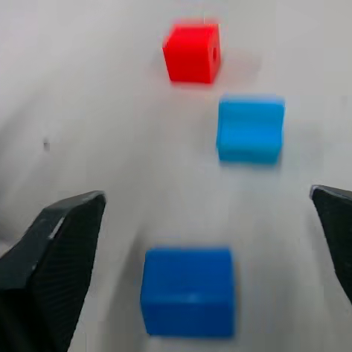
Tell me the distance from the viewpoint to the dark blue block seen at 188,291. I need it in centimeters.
9.4 centimetres
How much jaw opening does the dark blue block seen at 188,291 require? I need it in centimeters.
3.1 centimetres
